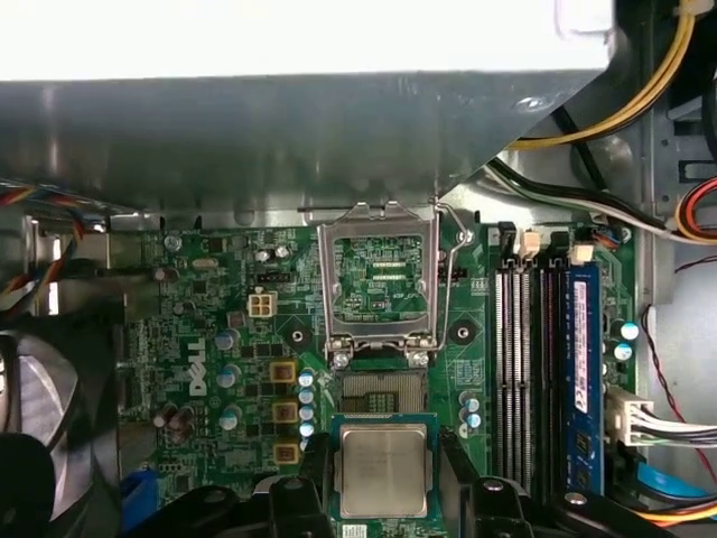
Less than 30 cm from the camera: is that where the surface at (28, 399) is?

yep

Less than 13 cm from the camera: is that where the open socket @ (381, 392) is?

nope

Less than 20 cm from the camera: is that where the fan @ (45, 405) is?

yep

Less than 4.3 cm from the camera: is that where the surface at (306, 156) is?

nope

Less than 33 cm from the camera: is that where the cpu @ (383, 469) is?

yep

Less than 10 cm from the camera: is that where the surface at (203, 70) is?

yep

